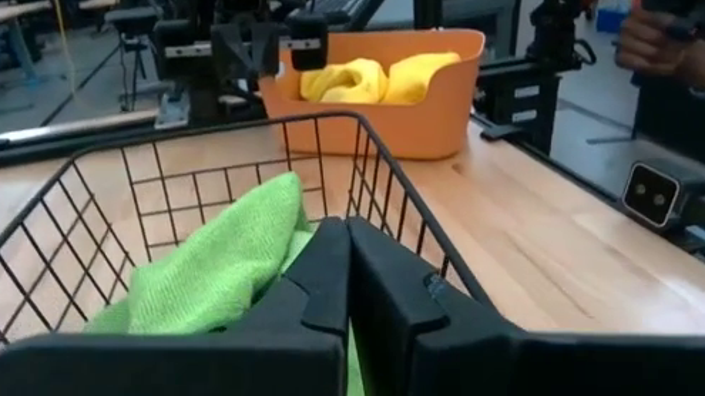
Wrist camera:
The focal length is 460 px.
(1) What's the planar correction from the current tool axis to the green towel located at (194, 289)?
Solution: 6.7 centimeters left, then 8.4 centimeters down.
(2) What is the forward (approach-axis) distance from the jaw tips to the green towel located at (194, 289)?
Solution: ~10.4 centimeters.
